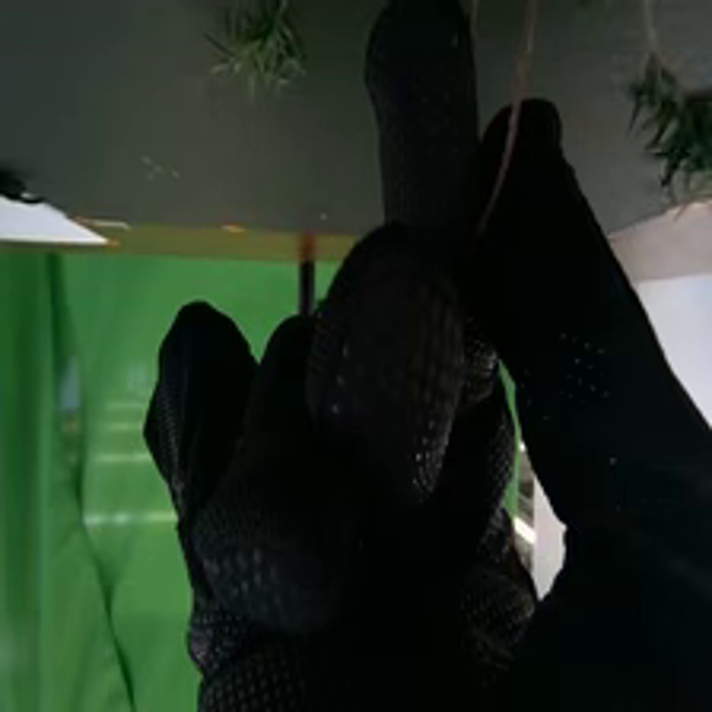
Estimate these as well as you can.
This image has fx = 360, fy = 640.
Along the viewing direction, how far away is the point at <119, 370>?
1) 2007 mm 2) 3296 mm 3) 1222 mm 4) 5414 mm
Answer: 3
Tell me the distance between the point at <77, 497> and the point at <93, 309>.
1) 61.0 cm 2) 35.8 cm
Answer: 2
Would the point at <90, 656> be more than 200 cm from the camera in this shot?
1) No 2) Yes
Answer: 1
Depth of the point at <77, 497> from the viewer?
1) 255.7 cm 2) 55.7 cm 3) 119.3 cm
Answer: 3
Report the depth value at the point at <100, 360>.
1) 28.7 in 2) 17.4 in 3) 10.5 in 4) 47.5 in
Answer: 4
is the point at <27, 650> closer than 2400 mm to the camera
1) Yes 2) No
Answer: 1
